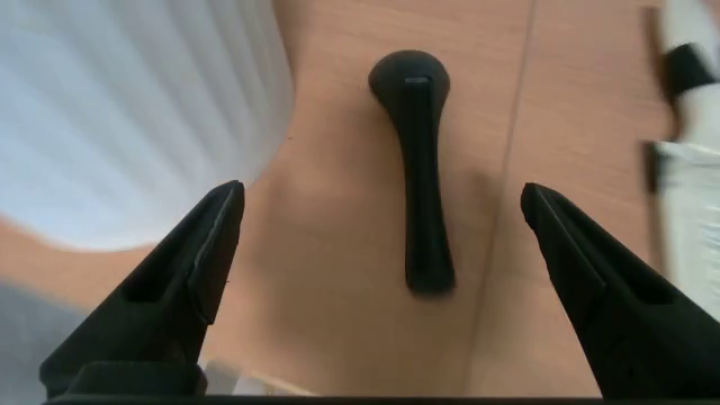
What depth does the camera see the spot at (147, 230) at in inches? Digits only. 7.0
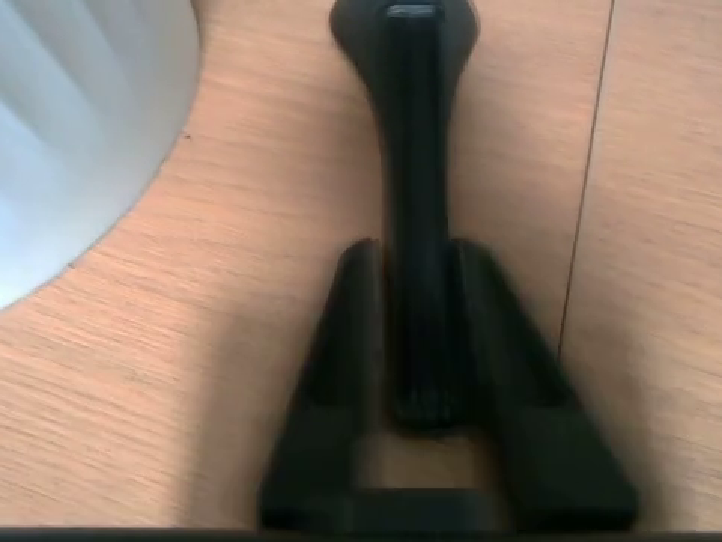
What depth does the camera see the spot at (674, 97) at in inches? Digits only. 5.6
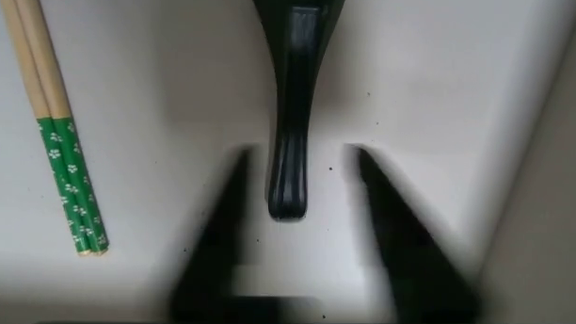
What depth does the camera see the spot at (486, 167) at in inches? Digits only. 7.6
